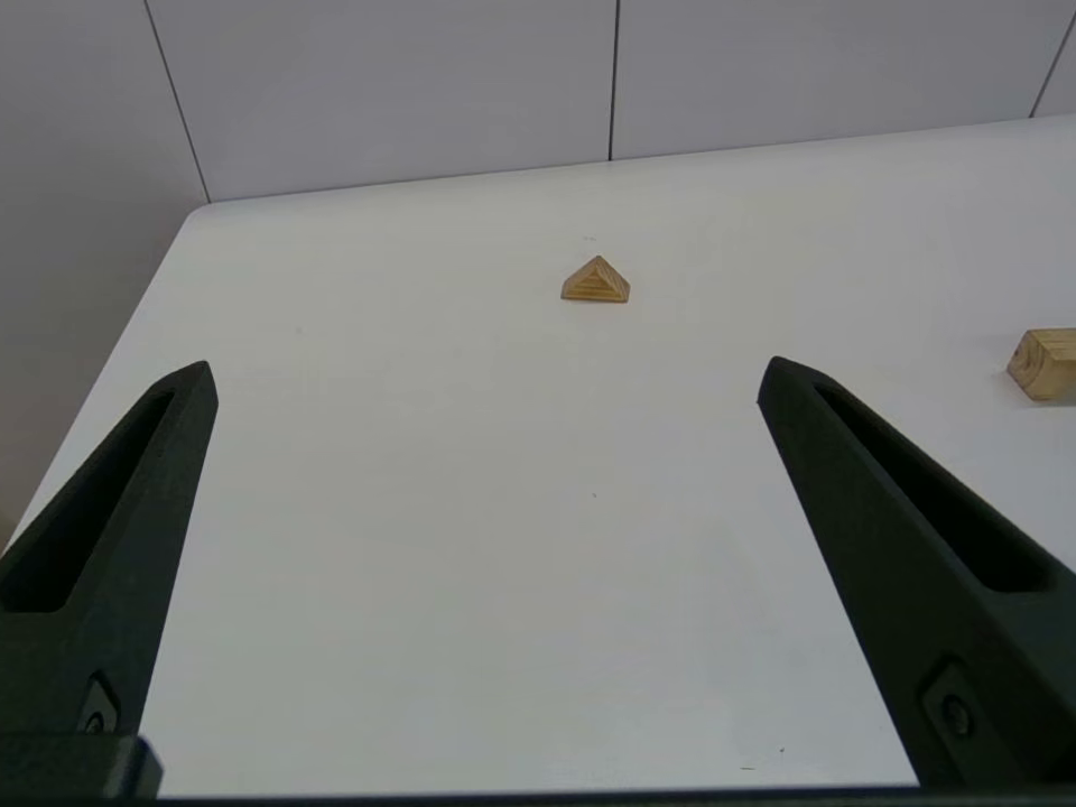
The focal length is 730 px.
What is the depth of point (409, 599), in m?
0.344
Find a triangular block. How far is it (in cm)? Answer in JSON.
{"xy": [596, 284], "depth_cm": 51.8}
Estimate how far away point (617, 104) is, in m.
0.673
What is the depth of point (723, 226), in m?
0.590
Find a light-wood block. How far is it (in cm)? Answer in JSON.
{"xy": [1059, 354], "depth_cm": 38.7}
